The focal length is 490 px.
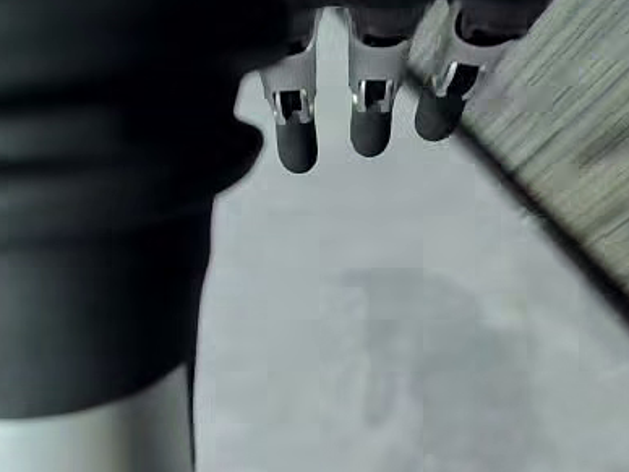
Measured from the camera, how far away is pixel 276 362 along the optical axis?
1.266ft

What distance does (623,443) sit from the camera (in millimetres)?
500

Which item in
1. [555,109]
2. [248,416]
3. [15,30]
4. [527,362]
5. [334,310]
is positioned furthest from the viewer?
[555,109]

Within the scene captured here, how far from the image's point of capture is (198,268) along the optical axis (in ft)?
0.224

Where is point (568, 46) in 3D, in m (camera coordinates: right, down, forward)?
(0.321, -0.240, 0.644)

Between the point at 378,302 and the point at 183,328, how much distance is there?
406 mm

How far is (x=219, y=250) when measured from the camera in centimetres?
42.3

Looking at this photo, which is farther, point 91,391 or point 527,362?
point 527,362

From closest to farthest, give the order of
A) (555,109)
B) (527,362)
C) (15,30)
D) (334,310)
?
(15,30)
(334,310)
(527,362)
(555,109)

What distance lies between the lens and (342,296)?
45.1 centimetres

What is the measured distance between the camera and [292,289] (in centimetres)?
43.3

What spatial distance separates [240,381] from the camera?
0.357m

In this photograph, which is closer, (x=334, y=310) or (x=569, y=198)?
(x=334, y=310)

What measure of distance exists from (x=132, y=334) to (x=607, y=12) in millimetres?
717

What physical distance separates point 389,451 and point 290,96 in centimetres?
30.7

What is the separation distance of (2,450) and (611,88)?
0.728 meters

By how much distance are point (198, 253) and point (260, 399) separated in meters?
0.312

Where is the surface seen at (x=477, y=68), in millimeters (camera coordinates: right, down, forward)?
(44, -45, 137)

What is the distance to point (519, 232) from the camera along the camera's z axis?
2.214 feet

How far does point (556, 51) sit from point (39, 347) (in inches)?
28.87

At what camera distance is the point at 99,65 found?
49 mm

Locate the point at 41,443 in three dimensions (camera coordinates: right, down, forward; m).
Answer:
(-0.035, 0.027, 0.061)

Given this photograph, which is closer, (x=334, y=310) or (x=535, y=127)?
(x=334, y=310)
